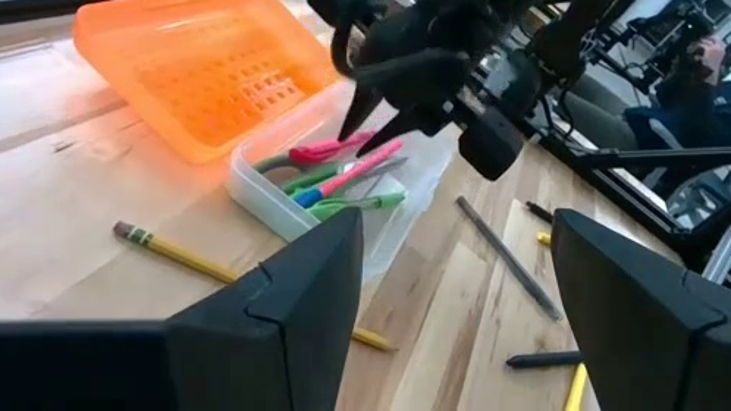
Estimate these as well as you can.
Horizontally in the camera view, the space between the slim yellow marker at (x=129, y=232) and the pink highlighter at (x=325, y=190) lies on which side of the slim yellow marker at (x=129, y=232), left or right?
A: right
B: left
A
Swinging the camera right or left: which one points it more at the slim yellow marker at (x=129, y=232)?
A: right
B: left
B
